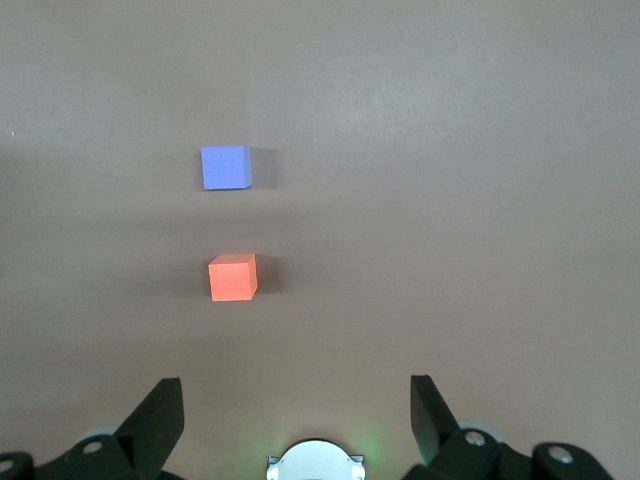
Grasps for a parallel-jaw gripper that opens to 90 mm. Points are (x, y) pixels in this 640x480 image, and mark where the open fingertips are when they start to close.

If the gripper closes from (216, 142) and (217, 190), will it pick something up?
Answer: Yes

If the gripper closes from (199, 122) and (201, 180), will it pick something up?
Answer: No

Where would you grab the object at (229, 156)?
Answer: [[227, 138], [227, 195]]

